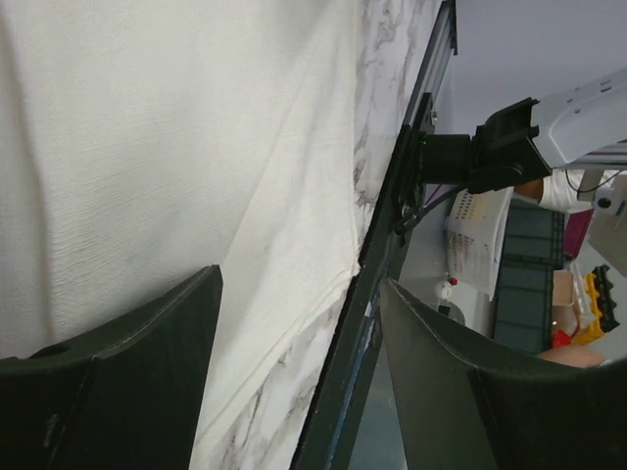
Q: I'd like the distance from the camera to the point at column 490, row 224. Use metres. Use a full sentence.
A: The depth of the point at column 490, row 224 is 0.737 m.
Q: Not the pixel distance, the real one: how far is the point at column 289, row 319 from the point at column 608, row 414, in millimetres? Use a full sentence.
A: The point at column 289, row 319 and the point at column 608, row 414 are 209 mm apart.
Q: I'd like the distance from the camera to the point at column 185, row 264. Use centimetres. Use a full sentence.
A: The distance from the camera to the point at column 185, row 264 is 15.5 cm.
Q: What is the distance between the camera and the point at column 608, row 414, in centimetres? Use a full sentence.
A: Relative to the camera, the point at column 608, row 414 sits at a depth of 3.8 cm.
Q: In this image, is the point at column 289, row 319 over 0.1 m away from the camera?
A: yes
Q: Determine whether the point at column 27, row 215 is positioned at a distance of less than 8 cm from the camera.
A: no
